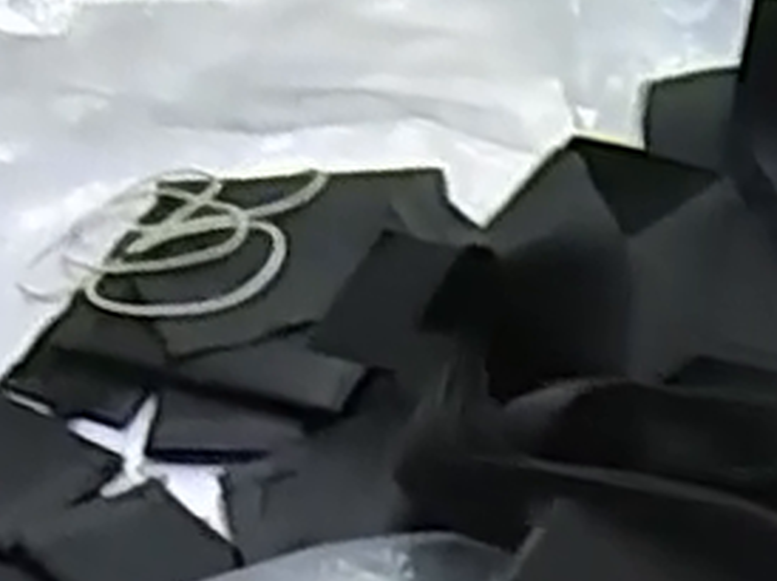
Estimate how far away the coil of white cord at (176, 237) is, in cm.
61.3
